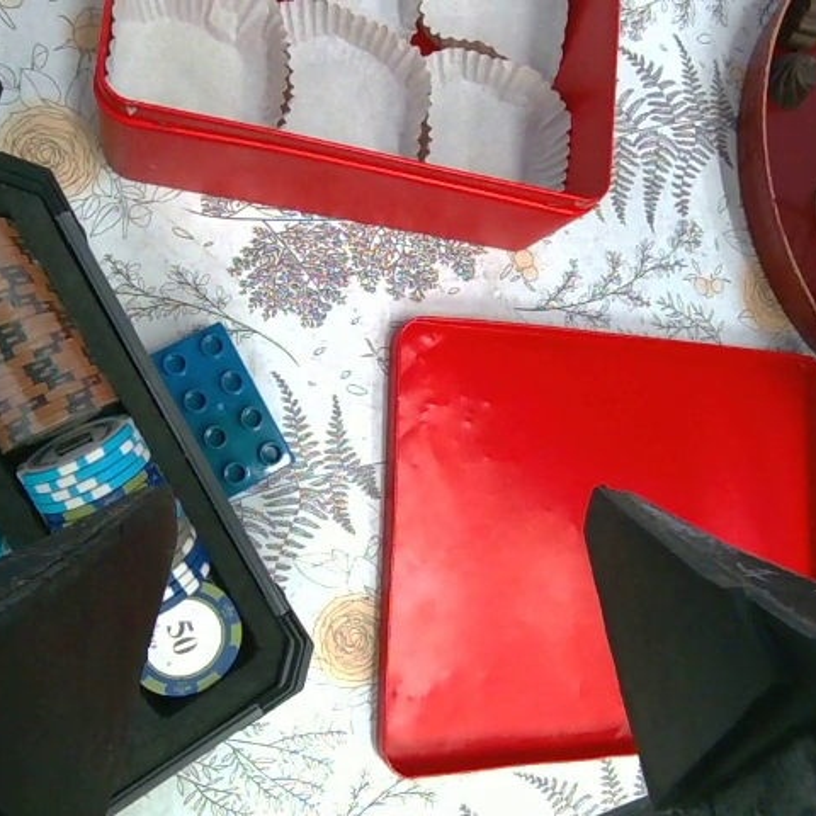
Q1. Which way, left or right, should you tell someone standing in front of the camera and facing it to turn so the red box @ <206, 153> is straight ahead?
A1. right

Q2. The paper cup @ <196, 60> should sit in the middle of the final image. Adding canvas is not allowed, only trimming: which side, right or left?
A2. right

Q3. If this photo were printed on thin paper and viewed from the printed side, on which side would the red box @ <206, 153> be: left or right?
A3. left

